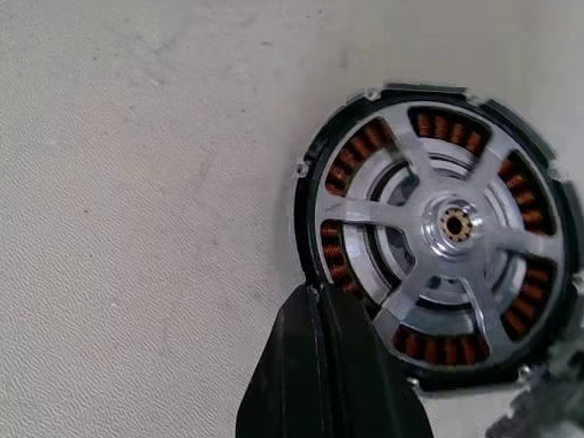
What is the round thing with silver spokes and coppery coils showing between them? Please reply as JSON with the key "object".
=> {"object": "electric motor"}
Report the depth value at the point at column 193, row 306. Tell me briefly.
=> I'd estimate 13.7 cm.
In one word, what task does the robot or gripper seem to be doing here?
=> Grasping
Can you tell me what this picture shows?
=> A black gripper reaches toward a round, spoked metal motor with copper windings that sits on a pale textured surface, with a blurry grey object in the lower right corner.
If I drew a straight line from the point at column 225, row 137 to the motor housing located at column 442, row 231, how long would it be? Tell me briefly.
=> Just about 7.6 cm.
